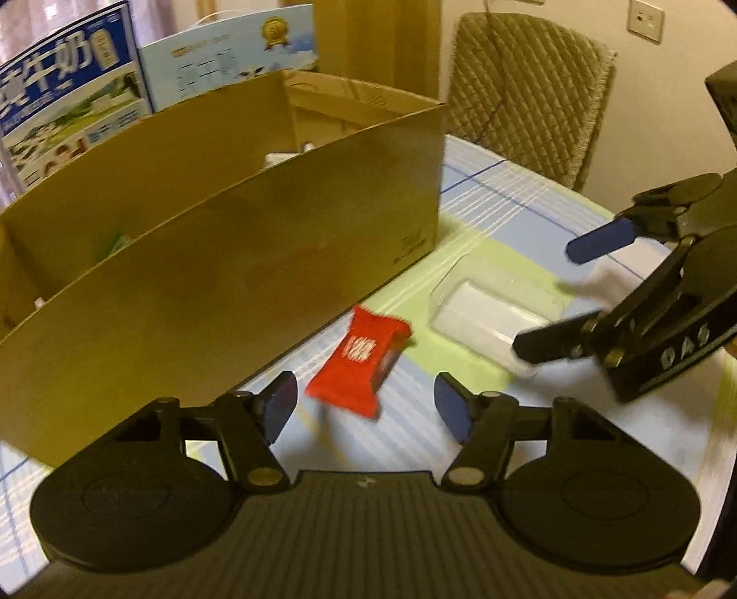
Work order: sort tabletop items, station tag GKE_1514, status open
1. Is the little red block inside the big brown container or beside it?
Beside
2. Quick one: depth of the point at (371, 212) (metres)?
The depth of the point at (371, 212) is 0.202 m.
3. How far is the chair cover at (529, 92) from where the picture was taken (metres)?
The distance from the camera to the chair cover at (529, 92) is 0.645 m.
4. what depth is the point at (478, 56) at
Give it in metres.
The point at (478, 56) lies at roughly 0.681 m from the camera.
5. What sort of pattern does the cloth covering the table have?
Checks in blue, green and white
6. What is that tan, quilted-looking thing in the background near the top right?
A chair with a quilted cover
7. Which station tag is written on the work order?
The station tag on the work order is GKE_1514.
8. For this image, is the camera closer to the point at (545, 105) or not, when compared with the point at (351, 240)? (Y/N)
N
